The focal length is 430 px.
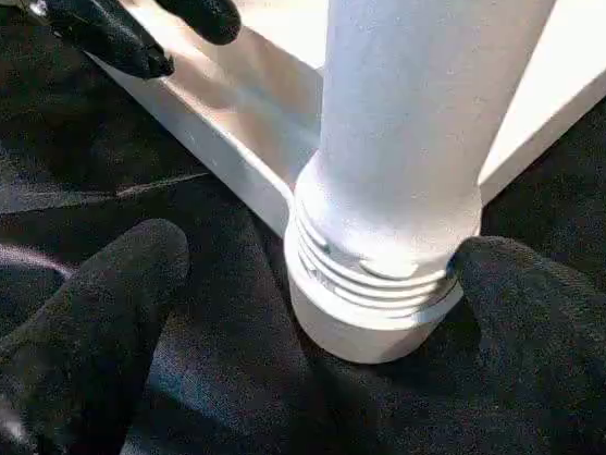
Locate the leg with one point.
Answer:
(409, 120)

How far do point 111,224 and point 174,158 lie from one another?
1.75 inches

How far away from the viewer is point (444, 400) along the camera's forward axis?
5.41 inches

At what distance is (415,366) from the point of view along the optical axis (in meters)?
0.143

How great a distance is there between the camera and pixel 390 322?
109 millimetres

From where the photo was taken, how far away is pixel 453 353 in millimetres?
146

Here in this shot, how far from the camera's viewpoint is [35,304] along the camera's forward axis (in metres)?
0.160

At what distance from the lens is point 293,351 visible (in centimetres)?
14.7

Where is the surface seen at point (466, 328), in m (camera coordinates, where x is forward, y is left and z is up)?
(0.151, -0.057, -0.035)

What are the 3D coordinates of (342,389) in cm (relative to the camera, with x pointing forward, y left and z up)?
(13.9, -1.3, -5.2)

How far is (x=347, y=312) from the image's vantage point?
11.0 cm

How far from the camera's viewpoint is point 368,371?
5.61 inches
